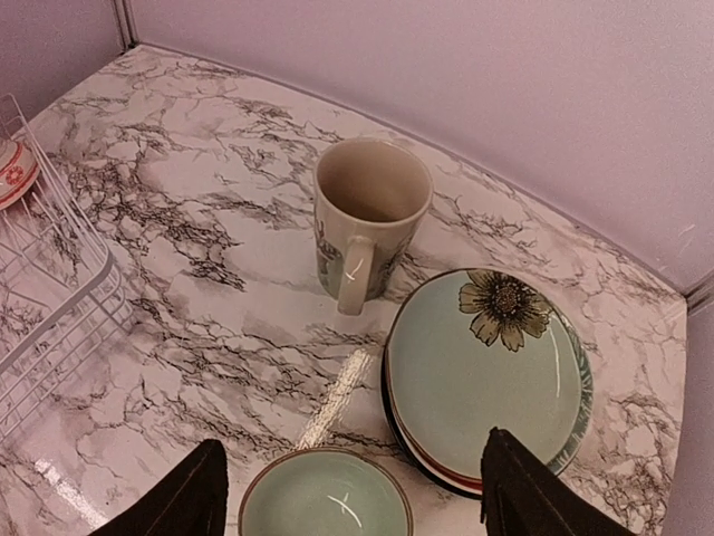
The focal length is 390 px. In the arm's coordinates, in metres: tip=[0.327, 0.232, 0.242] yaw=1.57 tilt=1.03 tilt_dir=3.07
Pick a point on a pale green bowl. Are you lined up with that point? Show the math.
Pale green bowl: at (318, 491)
Going straight down, the gripper lands at: (319, 476)
Gap right in the picture ≈ 0.000 m
Gap up in the picture ≈ -0.012 m
Picture right, in the arm's axes = (cos(yaw), sin(yaw)) = (cos(1.57), sin(1.57)) = (0.001, 1.000)
Picture up, in the arm's axes = (-sin(yaw), cos(yaw)) = (-1.000, 0.001)
Move = gap right × picture right + gap up × picture up = 0.000 × (0.001, 1.000) + (-0.012) × (-1.000, 0.001) = (0.012, 0.000) m
Goal = tip + move = (0.327, 0.232) + (0.012, 0.000) = (0.339, 0.232) m
Length of the move = √(0.012² + 0.000²) = 0.012 m
Lined up (within 0.02 m)? 0.012 < 0.02, so yes
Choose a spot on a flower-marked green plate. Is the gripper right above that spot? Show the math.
Flower-marked green plate: at (482, 354)
Going straight down, the gripper lands at: (319, 476)
Gap right in the picture ≈ 0.146 m
Gap up in the picture ≈ 0.103 m
Picture right, in the arm's axes = (cos(yaw), sin(yaw)) = (cos(1.57), sin(1.57)) = (0.001, 1.000)
Picture up, in the arm's axes = (-sin(yaw), cos(yaw)) = (-1.000, 0.001)
Move = gap right × picture right + gap up × picture up = 0.146 × (0.001, 1.000) + 0.103 × (-1.000, 0.001) = (-0.103, 0.146) m
Goal = tip + move = (0.327, 0.232) + (-0.103, 0.146) = (0.224, 0.378) m
Length of the move = √((-0.103)² + 0.146²) = 0.179 m
Lined up (within 0.02 m)? 0.179 ≥ 0.02, so no
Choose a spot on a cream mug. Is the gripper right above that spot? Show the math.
Cream mug: at (373, 187)
Going straight down, the gripper lands at: (319, 476)
Gap right in the picture ≈ 0.037 m
Gap up in the picture ≈ 0.227 m
Picture right, in the arm's axes = (cos(yaw), sin(yaw)) = (cos(1.57), sin(1.57)) = (0.001, 1.000)
Picture up, in the arm's axes = (-sin(yaw), cos(yaw)) = (-1.000, 0.001)
Move = gap right × picture right + gap up × picture up = 0.037 × (0.001, 1.000) + 0.227 × (-1.000, 0.001) = (-0.227, 0.037) m
Goal = tip + move = (0.327, 0.232) + (-0.227, 0.037) = (0.100, 0.269) m
Length of the move = √((-0.227)² + 0.037²) = 0.230 m
Lined up (within 0.02 m)? 0.230 ≥ 0.02, so no
